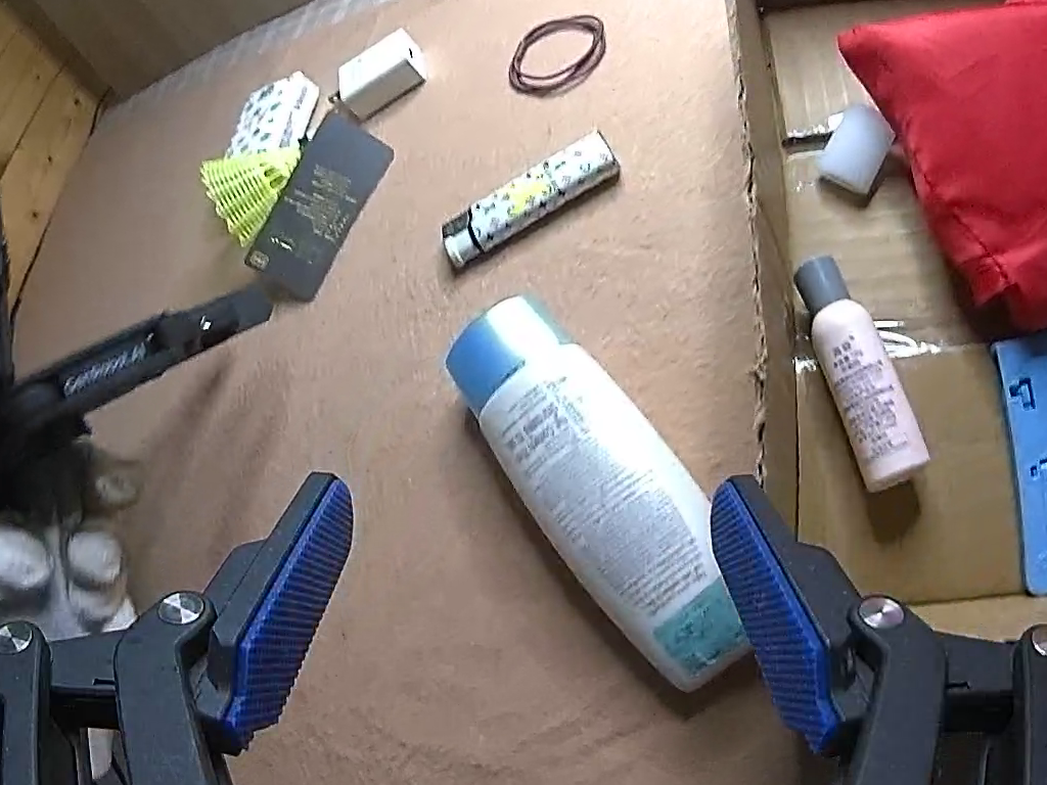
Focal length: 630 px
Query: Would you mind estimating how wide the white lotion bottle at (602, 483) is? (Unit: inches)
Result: 1.8
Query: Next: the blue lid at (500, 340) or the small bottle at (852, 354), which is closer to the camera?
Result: small bottle
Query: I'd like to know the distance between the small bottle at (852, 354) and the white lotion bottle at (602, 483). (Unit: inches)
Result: 3.2
